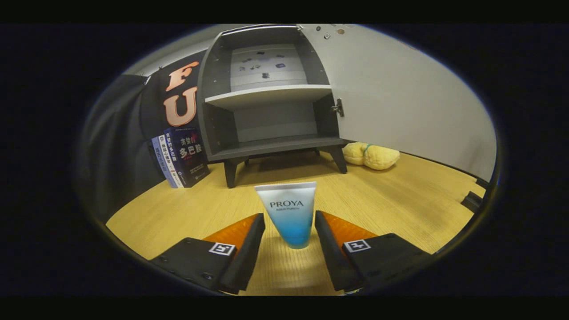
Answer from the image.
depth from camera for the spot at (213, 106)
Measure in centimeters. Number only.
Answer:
40.4
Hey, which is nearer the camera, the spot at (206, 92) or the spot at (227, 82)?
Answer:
spot at (206, 92)
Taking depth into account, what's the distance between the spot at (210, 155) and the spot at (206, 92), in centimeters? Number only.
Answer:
22.2
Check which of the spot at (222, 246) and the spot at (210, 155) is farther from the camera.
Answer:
spot at (210, 155)
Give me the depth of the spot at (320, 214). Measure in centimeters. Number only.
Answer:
13.8
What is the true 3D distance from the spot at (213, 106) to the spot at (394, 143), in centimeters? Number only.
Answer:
51.6
